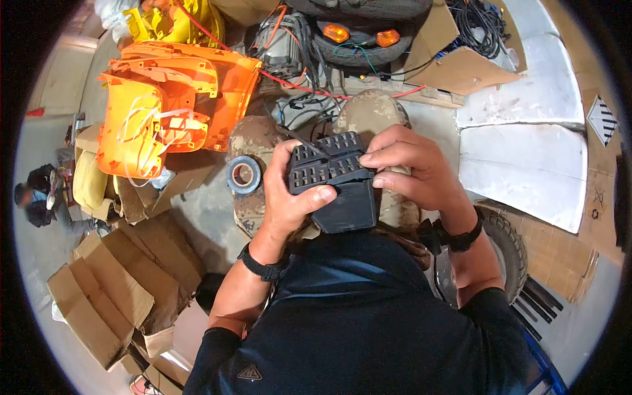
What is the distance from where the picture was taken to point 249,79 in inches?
20.66

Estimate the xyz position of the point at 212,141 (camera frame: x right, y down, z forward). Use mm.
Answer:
(-369, -202, 593)

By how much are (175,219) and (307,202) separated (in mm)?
1015

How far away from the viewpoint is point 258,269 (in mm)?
292

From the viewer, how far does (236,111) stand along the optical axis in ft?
1.914

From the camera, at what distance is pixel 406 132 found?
0.203m

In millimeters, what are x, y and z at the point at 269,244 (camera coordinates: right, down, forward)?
(-74, 63, 282)

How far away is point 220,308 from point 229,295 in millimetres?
38

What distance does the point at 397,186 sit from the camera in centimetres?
22.5

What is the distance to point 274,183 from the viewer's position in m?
0.252

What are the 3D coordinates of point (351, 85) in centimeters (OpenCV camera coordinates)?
(11.4, -43.0, 66.5)

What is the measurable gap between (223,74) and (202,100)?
0.356 ft

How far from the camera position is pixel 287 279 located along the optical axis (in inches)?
11.52

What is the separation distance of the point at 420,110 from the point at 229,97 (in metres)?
0.785

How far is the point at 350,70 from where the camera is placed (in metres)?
0.629

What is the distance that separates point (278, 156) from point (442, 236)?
0.272m

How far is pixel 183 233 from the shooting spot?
0.903m

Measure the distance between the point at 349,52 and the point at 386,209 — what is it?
43.9 centimetres
